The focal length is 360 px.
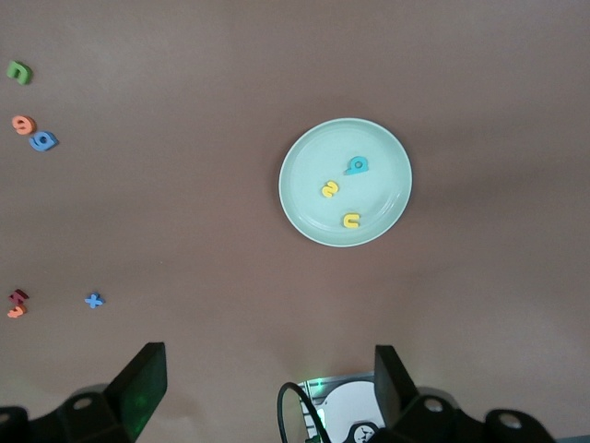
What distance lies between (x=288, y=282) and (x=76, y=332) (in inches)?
16.16

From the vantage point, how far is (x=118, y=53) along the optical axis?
0.48 meters

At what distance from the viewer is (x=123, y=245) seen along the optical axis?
1.941 ft

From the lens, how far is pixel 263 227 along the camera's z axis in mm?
582

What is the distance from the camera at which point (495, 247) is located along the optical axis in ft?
1.96

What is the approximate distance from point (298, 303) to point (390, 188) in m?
0.26

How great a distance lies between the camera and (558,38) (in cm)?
47.9

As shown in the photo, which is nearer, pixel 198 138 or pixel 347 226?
pixel 198 138

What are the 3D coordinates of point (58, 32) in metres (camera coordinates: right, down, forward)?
(-0.318, -0.254, 0.471)

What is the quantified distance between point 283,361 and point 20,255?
498 millimetres

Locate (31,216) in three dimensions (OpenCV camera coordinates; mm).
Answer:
(-429, -11, 571)

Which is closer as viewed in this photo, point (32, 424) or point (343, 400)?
point (32, 424)

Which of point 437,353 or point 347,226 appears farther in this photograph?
point 437,353

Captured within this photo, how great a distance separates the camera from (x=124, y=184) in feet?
1.81

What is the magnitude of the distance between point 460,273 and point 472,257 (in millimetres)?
36

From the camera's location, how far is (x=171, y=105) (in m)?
0.51

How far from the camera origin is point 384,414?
0.13 metres
